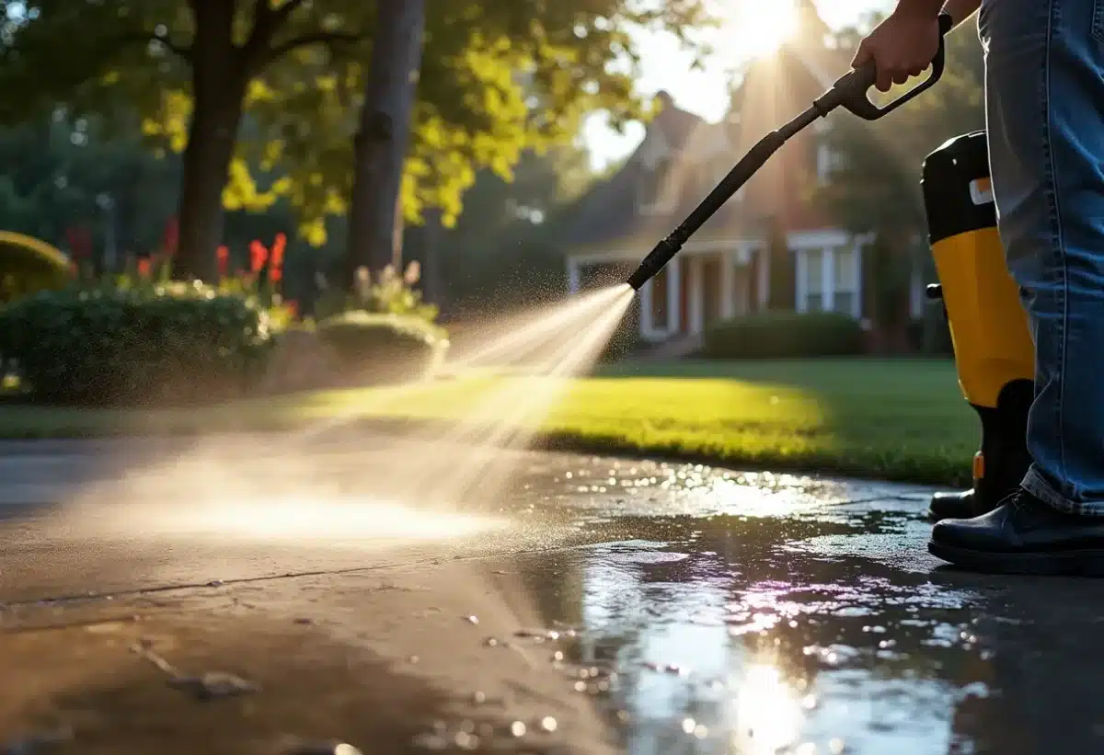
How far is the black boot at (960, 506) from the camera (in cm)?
341.2
